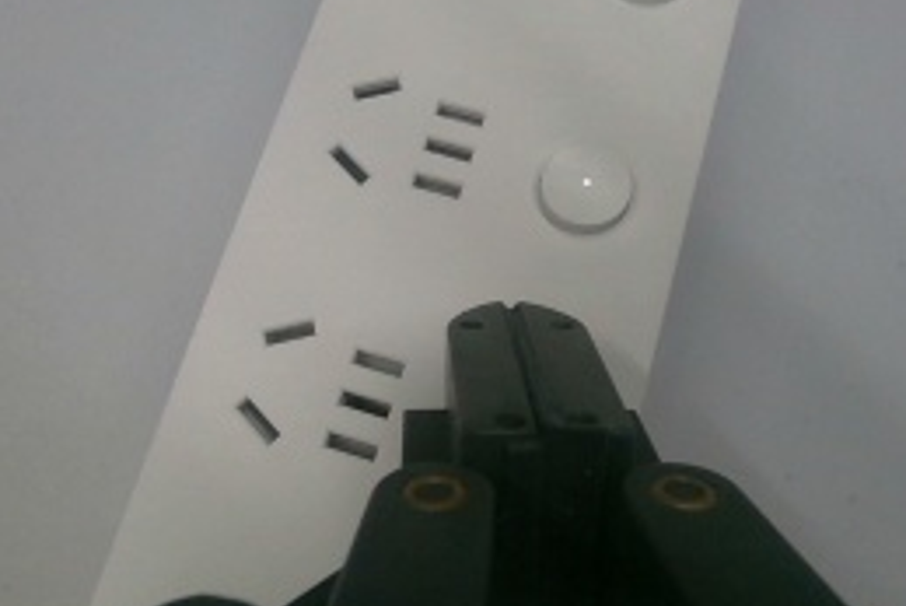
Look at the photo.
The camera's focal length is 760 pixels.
Quick check: width of the round button @ column 585, row 187? Roughly is fine. Tell me briefly. Something like 14 mm.
What's the z-distance of the strip @ column 421, row 201 from the camera? Roughly is fine. Tell me briefly. About 118 mm from the camera.
